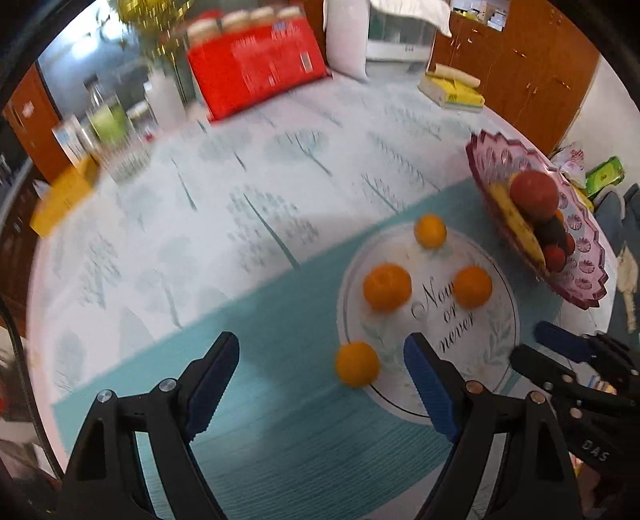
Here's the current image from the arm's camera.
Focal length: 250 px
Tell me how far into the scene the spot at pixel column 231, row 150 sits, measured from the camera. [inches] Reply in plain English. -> 12.3 inches from the camera.
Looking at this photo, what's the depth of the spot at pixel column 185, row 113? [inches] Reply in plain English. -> Looks like 14.6 inches.
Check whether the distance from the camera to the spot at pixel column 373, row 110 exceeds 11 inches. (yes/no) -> yes
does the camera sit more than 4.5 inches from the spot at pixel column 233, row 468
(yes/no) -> yes
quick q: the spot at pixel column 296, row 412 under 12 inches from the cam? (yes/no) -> yes
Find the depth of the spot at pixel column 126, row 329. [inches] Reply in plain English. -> The camera is 7.7 inches from the spot at pixel column 126, row 329.
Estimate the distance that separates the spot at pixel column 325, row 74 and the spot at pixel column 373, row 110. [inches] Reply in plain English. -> Close to 7.0 inches.
